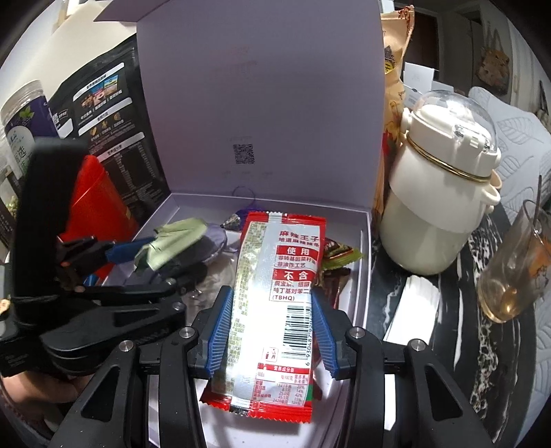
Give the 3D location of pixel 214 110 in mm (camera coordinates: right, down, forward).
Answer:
(-48, -106, 153)

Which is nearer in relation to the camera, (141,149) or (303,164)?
(303,164)

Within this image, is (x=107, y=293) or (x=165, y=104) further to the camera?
(x=165, y=104)

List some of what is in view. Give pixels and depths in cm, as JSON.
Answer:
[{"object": "white paper", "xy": [417, 310], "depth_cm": 13.6}, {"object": "white lidded jug", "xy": [444, 193], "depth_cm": 10.8}]

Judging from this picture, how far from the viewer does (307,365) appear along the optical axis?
3.53 inches

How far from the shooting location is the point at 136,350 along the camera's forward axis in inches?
2.42

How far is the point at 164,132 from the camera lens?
0.600 ft

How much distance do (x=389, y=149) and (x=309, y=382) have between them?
0.18 m

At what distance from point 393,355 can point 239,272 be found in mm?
96

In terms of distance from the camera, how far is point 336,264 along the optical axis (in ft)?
0.52

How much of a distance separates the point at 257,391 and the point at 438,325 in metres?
0.17

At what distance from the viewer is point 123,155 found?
20.3 cm

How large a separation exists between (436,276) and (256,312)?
193 mm

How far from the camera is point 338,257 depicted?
0.16 meters

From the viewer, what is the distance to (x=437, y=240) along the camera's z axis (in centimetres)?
13.3

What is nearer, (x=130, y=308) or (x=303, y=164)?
(x=130, y=308)

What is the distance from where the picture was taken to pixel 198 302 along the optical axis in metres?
0.17

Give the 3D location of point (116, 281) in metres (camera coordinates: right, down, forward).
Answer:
(-0.157, 0.047, 0.171)
